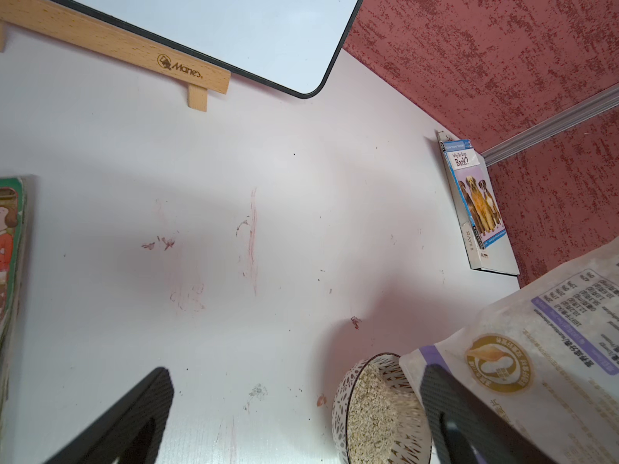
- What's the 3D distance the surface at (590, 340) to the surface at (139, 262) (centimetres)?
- 33.7cm.
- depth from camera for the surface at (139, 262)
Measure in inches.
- 8.2in.
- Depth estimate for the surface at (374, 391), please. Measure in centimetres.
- 25.3cm.
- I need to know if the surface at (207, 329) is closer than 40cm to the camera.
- Yes.
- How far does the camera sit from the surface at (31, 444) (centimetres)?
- 14.9cm.
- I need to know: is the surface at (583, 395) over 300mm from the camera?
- No.
